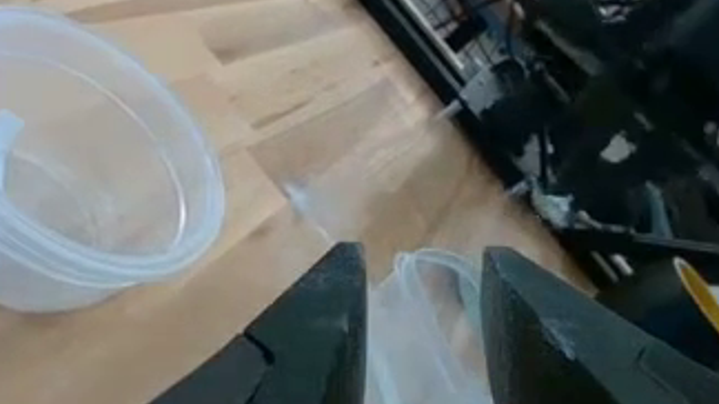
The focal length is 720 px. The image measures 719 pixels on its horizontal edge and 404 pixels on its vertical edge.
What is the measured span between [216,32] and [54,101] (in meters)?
0.204

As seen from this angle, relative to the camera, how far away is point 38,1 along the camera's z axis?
0.343 metres

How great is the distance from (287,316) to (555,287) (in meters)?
0.035

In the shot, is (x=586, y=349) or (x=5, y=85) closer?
(x=586, y=349)

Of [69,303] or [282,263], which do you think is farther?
[282,263]

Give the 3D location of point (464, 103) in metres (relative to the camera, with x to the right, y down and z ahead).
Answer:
(0.110, -0.104, 0.748)

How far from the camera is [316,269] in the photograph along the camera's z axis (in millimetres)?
98

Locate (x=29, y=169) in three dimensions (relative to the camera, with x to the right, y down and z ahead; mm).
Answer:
(-127, -13, 277)

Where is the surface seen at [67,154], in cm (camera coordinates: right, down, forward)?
(-11.7, -1.9, 28.9)

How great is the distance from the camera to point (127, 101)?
0.917ft

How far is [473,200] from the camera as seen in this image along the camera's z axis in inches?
25.26

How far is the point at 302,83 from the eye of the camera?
51.5cm

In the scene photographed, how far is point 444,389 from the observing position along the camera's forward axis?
356 millimetres

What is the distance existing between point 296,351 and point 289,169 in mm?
362

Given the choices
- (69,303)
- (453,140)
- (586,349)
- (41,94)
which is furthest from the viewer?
(453,140)

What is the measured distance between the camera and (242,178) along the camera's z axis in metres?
0.388

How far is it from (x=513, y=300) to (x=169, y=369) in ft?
0.701

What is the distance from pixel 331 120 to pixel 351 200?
0.077 metres

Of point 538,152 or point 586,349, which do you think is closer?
point 586,349

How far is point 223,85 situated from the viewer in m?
0.428

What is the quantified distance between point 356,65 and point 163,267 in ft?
1.375

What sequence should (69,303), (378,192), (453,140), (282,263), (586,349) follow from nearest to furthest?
1. (586,349)
2. (69,303)
3. (282,263)
4. (378,192)
5. (453,140)

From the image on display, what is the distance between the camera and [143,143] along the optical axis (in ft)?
0.932
